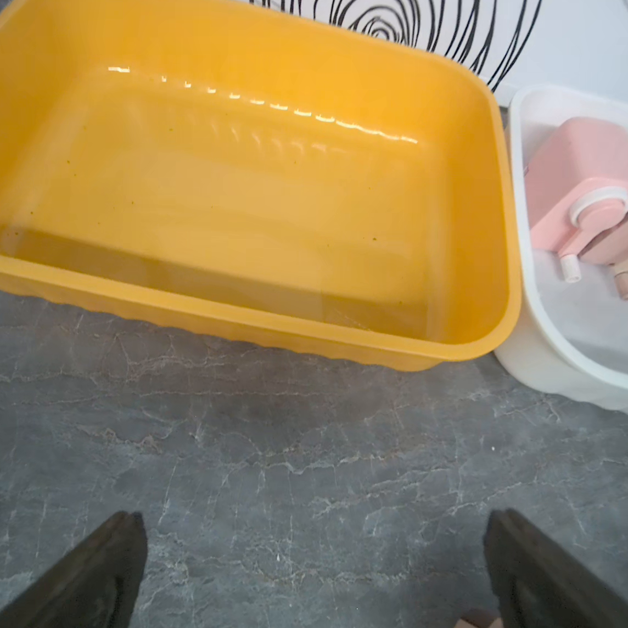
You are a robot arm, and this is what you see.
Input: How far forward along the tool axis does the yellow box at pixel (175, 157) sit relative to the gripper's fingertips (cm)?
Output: 26.2 cm ahead.
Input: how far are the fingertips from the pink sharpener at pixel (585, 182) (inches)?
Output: roughly 11.2 in
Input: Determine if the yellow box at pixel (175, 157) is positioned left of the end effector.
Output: yes
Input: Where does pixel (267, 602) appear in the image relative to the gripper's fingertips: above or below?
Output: In the image, pixel (267, 602) is below the gripper's fingertips.
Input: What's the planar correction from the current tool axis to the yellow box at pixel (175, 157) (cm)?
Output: Shift 11.3 cm left and 6.1 cm up.
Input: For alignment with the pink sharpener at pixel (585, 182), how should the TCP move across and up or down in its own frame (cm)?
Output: You'd move 19.0 cm right and 5.1 cm up.
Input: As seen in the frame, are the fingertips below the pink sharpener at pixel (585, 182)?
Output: Yes.
